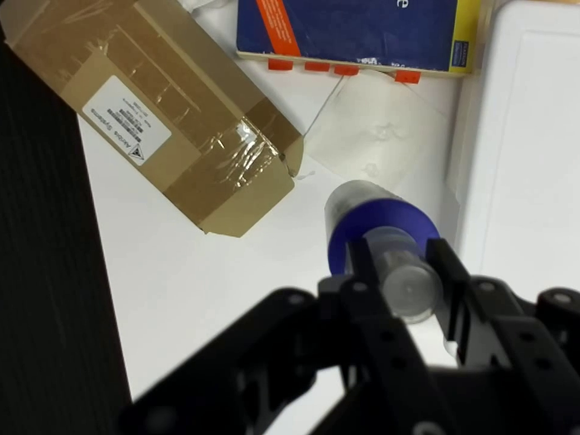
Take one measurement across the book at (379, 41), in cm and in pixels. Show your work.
Actual size ≈ 24.1 cm
Endpoints: (235, 41), (475, 41)
Apparent size = 475 − 235 = 240 px
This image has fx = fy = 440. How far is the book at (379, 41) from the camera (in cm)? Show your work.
Depth = focal length × actual size / apparent size = 440 × 24.1 / 240 = 44.2 cm
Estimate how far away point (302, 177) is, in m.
0.52
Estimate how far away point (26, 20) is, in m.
0.41
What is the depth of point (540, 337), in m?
0.10
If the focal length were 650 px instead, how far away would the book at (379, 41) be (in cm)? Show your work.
Depth = focal length × actual size / apparent size = 650 × 24.1 / 240 = 65.3 cm
